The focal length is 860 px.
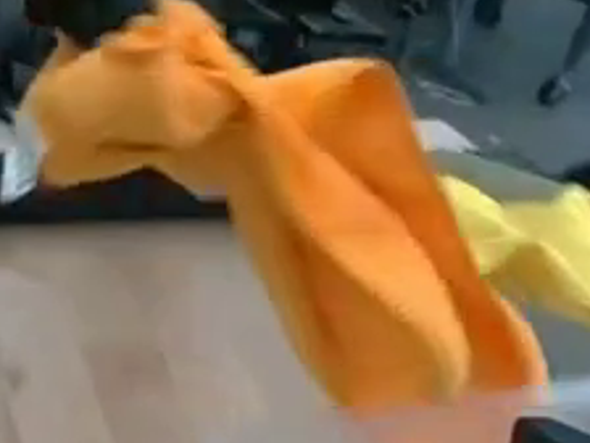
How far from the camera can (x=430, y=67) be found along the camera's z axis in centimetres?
387.9

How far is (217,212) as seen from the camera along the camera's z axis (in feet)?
2.09

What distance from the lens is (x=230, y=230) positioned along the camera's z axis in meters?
0.63

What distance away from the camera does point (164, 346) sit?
491 millimetres

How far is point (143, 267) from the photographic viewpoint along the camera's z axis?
0.56 metres

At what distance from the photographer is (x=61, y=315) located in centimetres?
49.3

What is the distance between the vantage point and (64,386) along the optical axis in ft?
1.44

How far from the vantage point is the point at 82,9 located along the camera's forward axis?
28.3cm

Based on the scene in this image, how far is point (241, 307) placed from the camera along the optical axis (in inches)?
21.50

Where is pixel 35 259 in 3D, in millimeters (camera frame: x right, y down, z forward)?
(-168, 24, 535)
